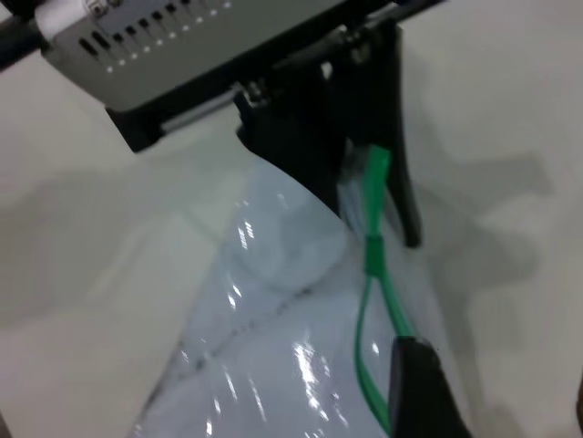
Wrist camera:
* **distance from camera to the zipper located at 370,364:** 316mm.
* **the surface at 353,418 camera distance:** 308mm.
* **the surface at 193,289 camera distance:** 377mm.
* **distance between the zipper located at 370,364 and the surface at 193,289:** 131mm.
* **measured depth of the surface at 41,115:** 503mm.
